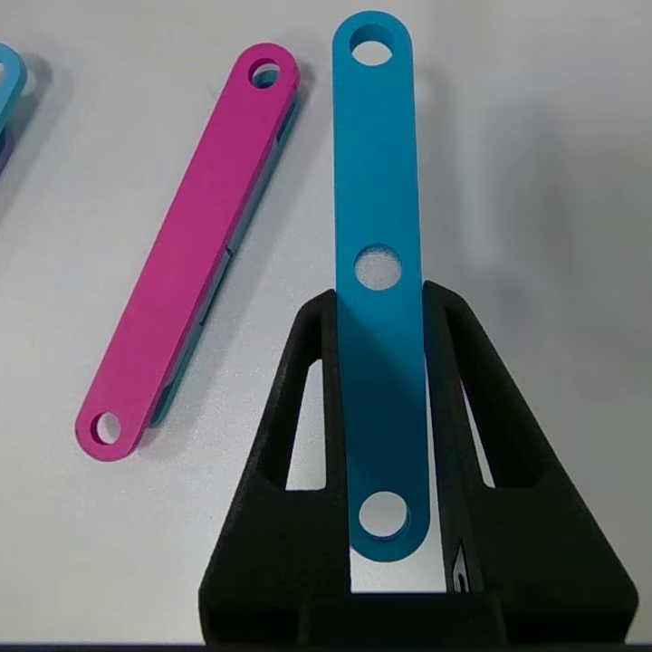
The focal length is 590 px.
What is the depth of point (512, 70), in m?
0.171
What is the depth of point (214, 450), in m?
0.175
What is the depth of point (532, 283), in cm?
16.5
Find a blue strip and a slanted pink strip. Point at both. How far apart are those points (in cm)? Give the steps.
Blue strip: at (375, 182), depth ≈ 13.0 cm
Slanted pink strip: at (194, 244), depth ≈ 16.9 cm
Offset in the image plane ≈ 5.0 cm
Depth offset = 16.9 - 13.0 = 3.9 cm
Total distance = sqrt(offset in the image plane^2 + depth offset^2) = sqrt(5.0^2 + 3.9^2) = 6.3 cm
